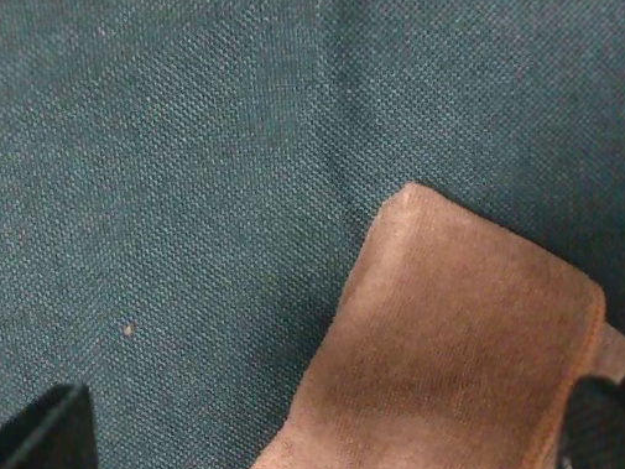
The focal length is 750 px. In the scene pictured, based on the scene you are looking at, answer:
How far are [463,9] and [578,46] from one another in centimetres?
4.1

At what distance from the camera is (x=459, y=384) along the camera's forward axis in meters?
0.243

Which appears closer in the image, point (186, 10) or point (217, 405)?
point (186, 10)

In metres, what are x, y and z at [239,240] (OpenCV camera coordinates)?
(-0.025, 0.002, 0.261)

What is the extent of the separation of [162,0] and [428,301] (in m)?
0.129

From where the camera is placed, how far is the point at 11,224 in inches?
9.99

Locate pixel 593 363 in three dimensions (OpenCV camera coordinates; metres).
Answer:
(0.093, 0.043, 0.252)

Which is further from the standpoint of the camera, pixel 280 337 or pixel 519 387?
pixel 280 337

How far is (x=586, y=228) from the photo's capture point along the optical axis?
0.271m

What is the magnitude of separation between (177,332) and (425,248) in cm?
9.4

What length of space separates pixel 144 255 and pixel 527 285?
0.129 metres

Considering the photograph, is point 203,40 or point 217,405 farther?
point 217,405

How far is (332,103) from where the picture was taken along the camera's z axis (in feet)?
0.834

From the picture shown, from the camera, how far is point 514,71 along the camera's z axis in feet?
0.846

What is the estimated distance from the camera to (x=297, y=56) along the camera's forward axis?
251 mm

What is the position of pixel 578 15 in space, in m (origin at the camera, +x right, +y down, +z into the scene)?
(0.088, -0.073, 0.256)

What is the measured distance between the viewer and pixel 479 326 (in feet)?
0.800

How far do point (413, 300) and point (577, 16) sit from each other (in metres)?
0.111

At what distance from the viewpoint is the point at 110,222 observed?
0.256 m

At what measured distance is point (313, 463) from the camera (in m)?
0.245

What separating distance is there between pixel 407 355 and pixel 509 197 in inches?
2.73
